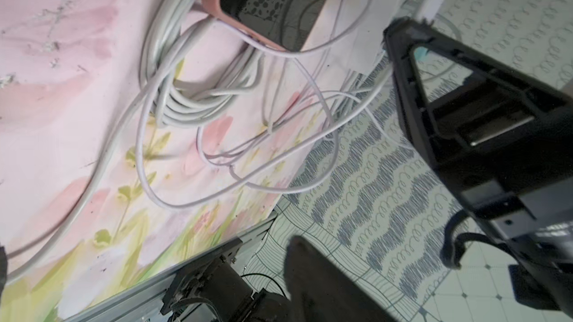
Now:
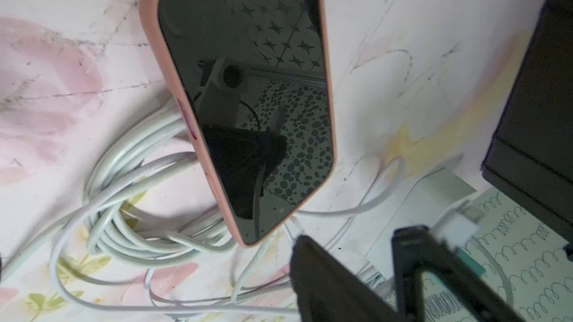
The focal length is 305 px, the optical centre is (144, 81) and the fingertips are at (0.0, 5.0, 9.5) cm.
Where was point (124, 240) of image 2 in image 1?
[181, 107]
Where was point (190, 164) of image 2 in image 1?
[208, 25]
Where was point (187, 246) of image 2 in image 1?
[227, 95]
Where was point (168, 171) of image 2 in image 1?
[194, 36]
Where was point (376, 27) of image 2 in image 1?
out of view
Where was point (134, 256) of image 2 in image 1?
[191, 120]
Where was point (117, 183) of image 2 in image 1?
[168, 55]
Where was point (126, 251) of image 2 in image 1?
[184, 117]
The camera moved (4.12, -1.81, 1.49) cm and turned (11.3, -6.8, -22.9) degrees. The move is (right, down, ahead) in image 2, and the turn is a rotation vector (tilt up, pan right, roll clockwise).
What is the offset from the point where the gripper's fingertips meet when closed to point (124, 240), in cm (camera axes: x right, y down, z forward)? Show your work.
In image 1: (181, 107)
Lens distortion: small
Corrected for the turn = (181, 107) rotated by (-11.3, 6.8, 22.9) degrees = (194, 190)
Disparity in x = 194 − 124 = 70 px
Pixels from centre = 194 − 144 = 50 px
Depth = (focal length × move right − pixels from centre × move ahead) / disparity = (305 × 4.12 − 50 × 1.49) / 70 = (1256.6 − 74.5) / 70 = 1182.1 / 70 = 16.9 cm
Right of the camera ≈ -1.1 cm
Down from the camera ≈ 8.3 cm
Offset = (right, down, depth) − fingertips = (-1.1, 8.3, 16.9) − (0.0, 5.0, 9.5) = (-1.1, 3.3, 7.4) cm
Would closing now pinch that exact spot? no
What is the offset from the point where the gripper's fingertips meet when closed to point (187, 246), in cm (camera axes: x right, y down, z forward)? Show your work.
In image 1: (227, 95)
Lens distortion: small
Corrected for the turn = (227, 95) rotated by (-11.3, 6.8, 22.9) degrees = (245, 199)
Disparity in x = 245 − 187 = 58 px
Pixels from centre = 245 − 144 = 101 px
Depth = (focal length × move right − pixels from centre × move ahead) / disparity = (305 × 4.12 − 101 × 1.49) / 58 = (1256.6 − 150.49) / 58 = 1106.11 / 58 = 19.1 cm
Right of the camera ≈ 2.7 cm
Down from the camera ≈ 9.7 cm
Offset = (right, down, depth) − fingertips = (2.7, 9.7, 19.1) − (0.0, 5.0, 9.5) = (2.7, 4.7, 9.6) cm
Would closing now pinch that exact spot? no
